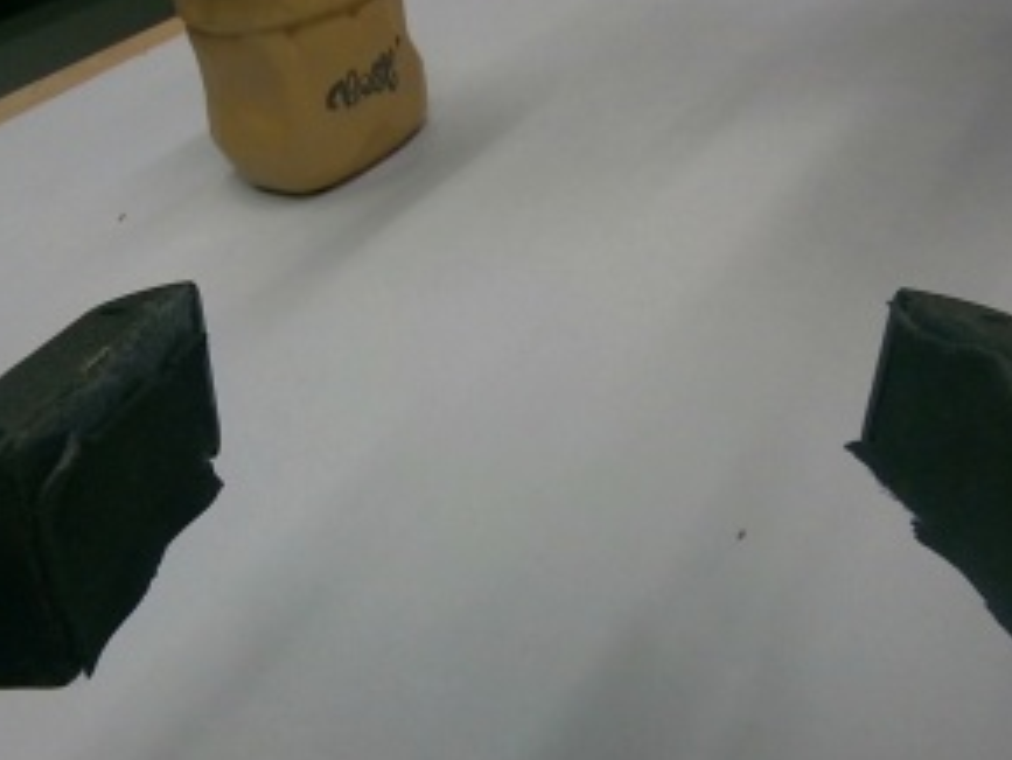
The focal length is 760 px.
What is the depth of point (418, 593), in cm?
15.9
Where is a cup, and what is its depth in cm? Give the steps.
Position in the image: (299, 54)
Edge pixels: (201, 72), (403, 28)
Size in pixels = sqrt((403 - 201)^2 + (72 - 28)^2) = 207 px
True size ≈ 7.2 cm
Distance = focal length * true size / size in pixels = 760 * 7.2 / 207 = 26.4 cm
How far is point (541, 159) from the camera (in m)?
0.277
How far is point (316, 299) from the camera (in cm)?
23.6
